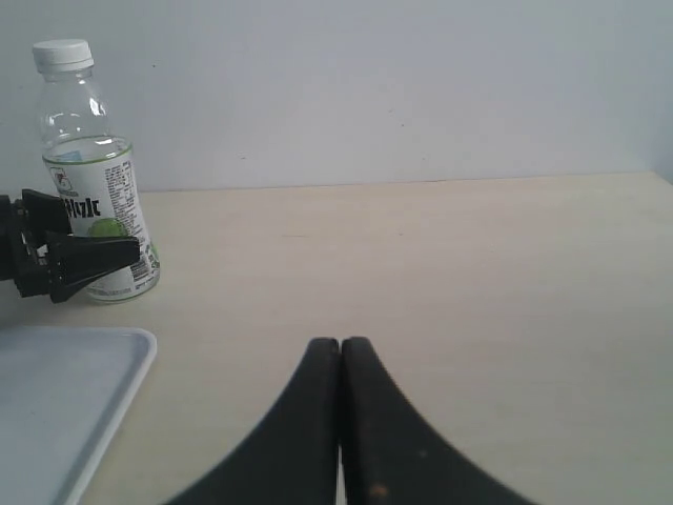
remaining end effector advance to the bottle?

Looks like 30.1 centimetres.

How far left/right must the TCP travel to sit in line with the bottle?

18.6 centimetres to the left, approximately.

